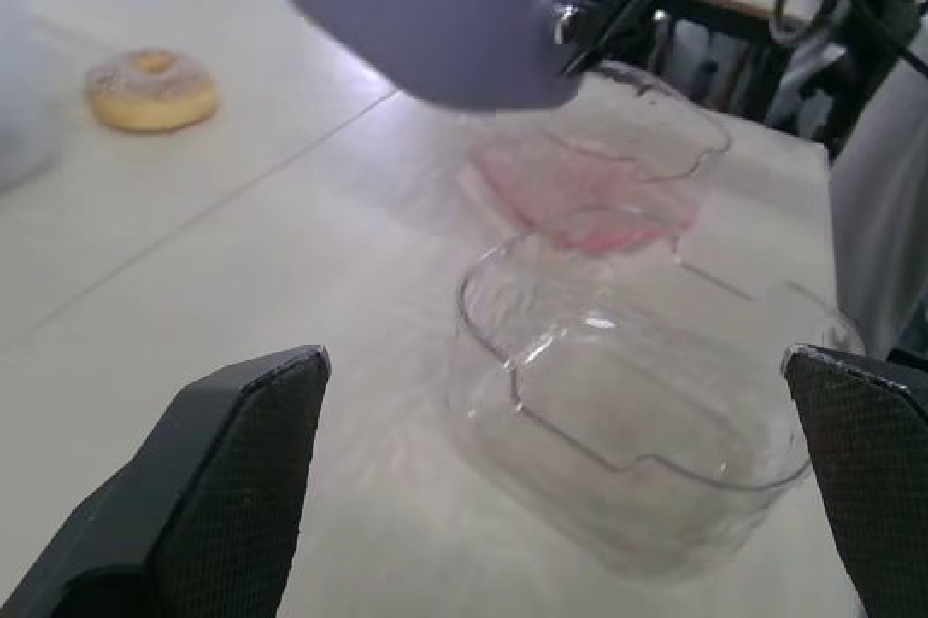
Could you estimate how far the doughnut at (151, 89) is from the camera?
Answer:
Depth: 45.4 cm.
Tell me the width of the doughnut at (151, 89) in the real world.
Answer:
Roughly 8.5 cm.
